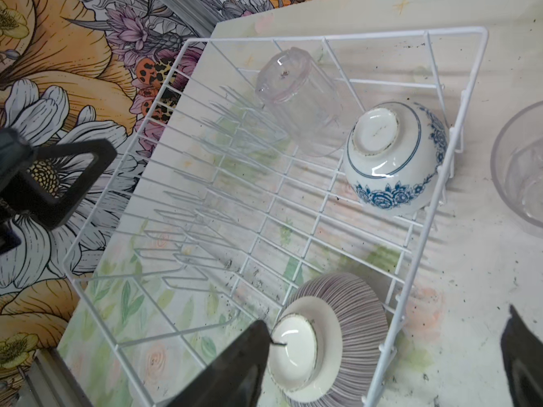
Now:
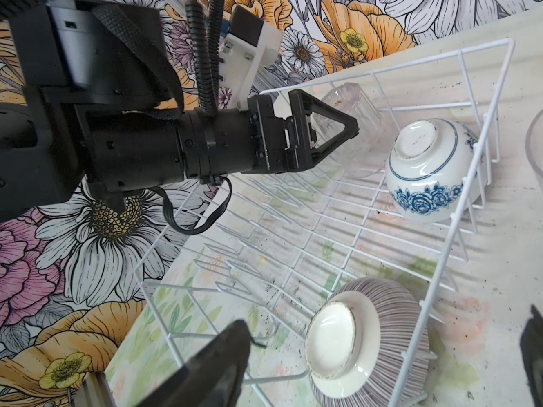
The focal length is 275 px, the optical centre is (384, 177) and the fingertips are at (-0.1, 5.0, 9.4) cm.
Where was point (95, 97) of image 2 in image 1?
out of view
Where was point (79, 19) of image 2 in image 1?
out of view
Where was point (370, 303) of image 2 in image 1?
[332, 312]
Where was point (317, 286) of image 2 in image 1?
[277, 274]
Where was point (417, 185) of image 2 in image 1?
[378, 183]
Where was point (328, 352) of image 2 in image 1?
[291, 366]
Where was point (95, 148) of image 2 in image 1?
out of view
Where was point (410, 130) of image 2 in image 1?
[369, 119]
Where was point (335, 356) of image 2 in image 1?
[298, 370]
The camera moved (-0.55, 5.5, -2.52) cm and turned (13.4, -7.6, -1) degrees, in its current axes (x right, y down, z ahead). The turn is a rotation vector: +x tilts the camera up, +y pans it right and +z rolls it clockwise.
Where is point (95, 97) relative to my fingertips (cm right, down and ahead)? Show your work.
Same point in image 1: out of view, so can't triangulate
Estimated depth ~ 17.4 cm
Right of the camera ~ -18.3 cm
Down from the camera ~ -4.9 cm
From the fingertips = (right, down, depth) - fingertips = (-18.3, -4.9, 17.4) - (-0.1, 5.0, 9.4) = (-18.2, -9.9, 8.0) cm
Would closing now pinch that exact spot? no
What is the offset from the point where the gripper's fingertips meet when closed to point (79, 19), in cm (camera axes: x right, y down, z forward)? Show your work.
Same point in image 1: out of view, so can't triangulate
Estimated depth ~ 16.0 cm
Right of the camera ~ -17.7 cm
Down from the camera ~ -8.7 cm
From the fingertips = (right, down, depth) - fingertips = (-17.7, -8.7, 16.0) - (-0.1, 5.0, 9.4) = (-17.6, -13.7, 6.6) cm
Would closing now pinch that exact spot? no
